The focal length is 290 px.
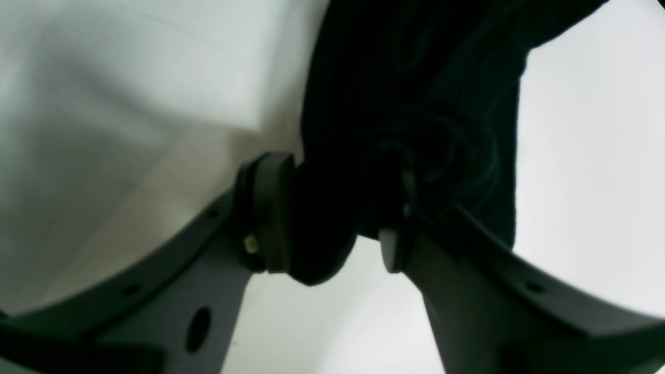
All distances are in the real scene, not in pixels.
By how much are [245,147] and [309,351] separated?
12.2 centimetres

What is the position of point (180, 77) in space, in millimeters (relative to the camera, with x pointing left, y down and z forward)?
(74, -53, 137)

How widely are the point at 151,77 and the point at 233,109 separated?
0.04m

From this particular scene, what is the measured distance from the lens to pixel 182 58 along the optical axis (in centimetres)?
13.6

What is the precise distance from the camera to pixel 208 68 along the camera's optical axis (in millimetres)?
138

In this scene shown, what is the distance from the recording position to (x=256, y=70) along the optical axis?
0.466 feet

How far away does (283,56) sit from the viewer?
143 mm

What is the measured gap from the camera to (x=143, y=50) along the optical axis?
13.3cm

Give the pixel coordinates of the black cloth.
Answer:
[411,103]

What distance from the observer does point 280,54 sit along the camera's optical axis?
14.3cm

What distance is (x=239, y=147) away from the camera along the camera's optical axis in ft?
0.48

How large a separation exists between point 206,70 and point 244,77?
1.8cm

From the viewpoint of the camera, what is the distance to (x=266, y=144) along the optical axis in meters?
0.15

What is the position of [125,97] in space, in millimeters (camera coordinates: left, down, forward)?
(99, -43, 135)
